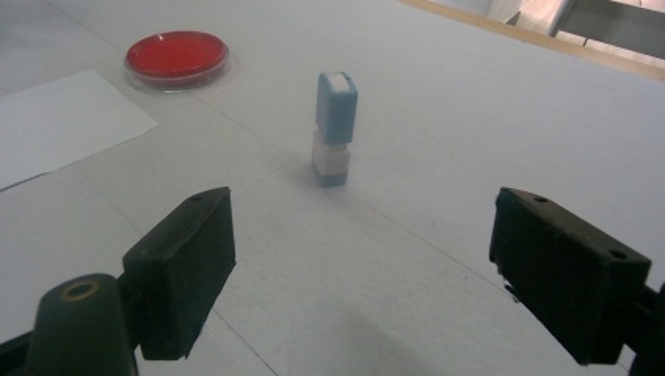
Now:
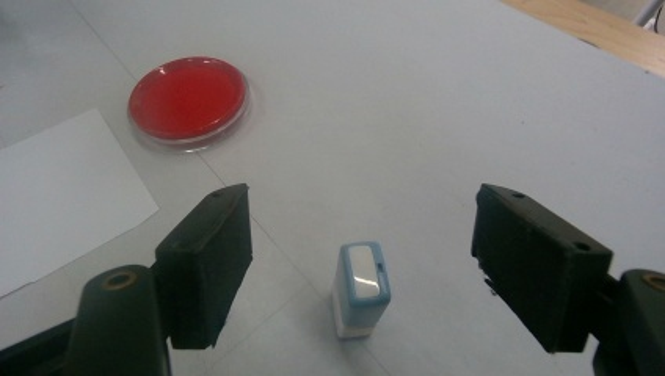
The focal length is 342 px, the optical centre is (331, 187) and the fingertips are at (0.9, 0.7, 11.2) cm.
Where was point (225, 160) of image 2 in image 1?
[212, 96]
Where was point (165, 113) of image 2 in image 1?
[159, 61]
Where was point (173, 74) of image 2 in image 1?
[164, 40]
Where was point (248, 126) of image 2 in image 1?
[229, 76]
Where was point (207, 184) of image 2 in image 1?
[200, 109]
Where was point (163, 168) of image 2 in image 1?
[159, 100]
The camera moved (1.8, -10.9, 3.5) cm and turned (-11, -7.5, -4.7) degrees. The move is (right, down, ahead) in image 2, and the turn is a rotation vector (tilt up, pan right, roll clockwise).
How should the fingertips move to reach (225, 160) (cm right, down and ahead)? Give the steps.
Match in image 1: (212, 96)
Lens distortion: small
Without the rotation = (212, 96) rotated by (11, 7.5, 4.7) degrees = (264, 17)
Parallax in y = 17 − 160 = -143 px
Pixels from centre = 17 − 187 = -170 px
Depth = (focal length × move down − pixels from centre × move ahead) / parallax = (342 × (-10.9) − (-170) × 3.5) / (-143) = (-3727.8 − (-595)) / (-143) = -3132.8 / (-143) = 21.9 cm
Right of the camera = (x − centre x) × depth / focal length = (225 − 331) × 21.9 / 342 = -6.8 cm
Down from the camera = (y − centre y) × depth / focal length = (160 − 187) × 21.9 / 342 = -1.7 cm
Offset = (right, down, depth) − fingertips = (-6.8, -1.7, 21.9) − (0.9, 0.7, 11.2) = (-7.7, -2.4, 10.7) cm
Between the fingers? no
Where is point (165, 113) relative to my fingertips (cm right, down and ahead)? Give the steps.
Match in image 1: (159, 61)
Lens distortion: small
Without the rotation = (159, 61) rotated by (11, 7.5, 4.7) degrees = (212, -23)
Parallax in y = -23 − 113 = -136 px
Pixels from centre = -23 − 187 = -210 px
Depth = (focal length × move down − pixels from centre × move ahead) / parallax = (342 × (-10.9) − (-210) × 3.5) / (-136) = (-3727.8 − (-735)) / (-136) = -2992.8 / (-136) = 22.0 cm
Right of the camera = (x − centre x) × depth / focal length = (165 − 331) × 22.0 / 342 = -10.7 cm
Down from the camera = (y − centre y) × depth / focal length = (113 − 187) × 22.0 / 342 = -4.8 cm
Offset = (right, down, depth) − fingertips = (-10.7, -4.8, 22.0) − (0.9, 0.7, 11.2) = (-11.6, -5.5, 10.8) cm
Between the fingers? no
